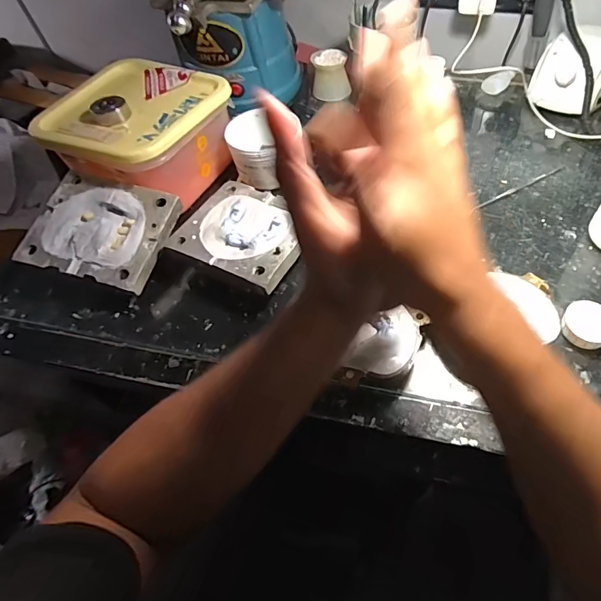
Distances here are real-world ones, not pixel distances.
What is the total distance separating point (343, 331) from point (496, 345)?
9.5 cm

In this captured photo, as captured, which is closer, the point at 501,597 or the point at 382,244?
the point at 382,244

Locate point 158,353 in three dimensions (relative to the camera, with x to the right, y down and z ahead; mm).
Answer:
(-130, 49, 438)

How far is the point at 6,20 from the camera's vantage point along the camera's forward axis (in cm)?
95.4

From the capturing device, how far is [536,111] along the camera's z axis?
0.548 m

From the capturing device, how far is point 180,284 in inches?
20.56

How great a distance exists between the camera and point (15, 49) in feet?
3.273

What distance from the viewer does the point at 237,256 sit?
43.8 cm

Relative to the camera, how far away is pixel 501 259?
0.430 meters

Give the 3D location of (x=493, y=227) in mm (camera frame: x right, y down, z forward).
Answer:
(229, -87, 456)

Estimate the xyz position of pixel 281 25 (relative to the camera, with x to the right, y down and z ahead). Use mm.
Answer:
(-21, -389, 585)

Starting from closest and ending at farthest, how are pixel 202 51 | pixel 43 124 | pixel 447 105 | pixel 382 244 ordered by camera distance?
pixel 382 244
pixel 447 105
pixel 43 124
pixel 202 51

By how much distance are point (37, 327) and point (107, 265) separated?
0.093 meters

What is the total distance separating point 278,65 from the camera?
610 mm

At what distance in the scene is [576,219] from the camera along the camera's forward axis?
0.446 meters

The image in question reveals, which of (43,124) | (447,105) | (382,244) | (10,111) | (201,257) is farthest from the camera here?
(10,111)

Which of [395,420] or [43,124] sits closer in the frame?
[395,420]

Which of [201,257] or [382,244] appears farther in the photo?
[201,257]

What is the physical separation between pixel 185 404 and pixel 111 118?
1.187 feet

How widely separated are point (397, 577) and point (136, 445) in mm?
394

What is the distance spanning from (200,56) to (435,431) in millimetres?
558

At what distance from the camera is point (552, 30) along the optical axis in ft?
1.927

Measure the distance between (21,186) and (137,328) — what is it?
45.9cm
